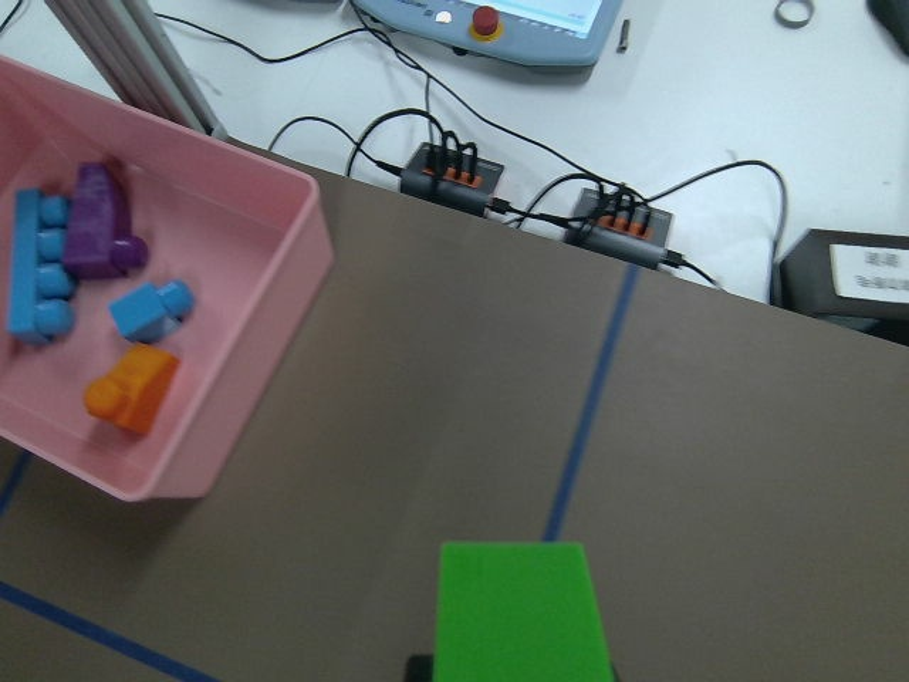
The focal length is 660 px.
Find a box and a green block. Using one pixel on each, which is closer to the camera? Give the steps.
Box: at (239, 364), depth ≈ 45.1 cm
Green block: at (514, 610), depth ≈ 13.2 cm
Comparison: 13.2 < 45.1
Closer to the camera: green block
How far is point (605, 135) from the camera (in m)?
0.704
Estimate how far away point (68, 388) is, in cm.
52.5
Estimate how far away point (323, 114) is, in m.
0.729
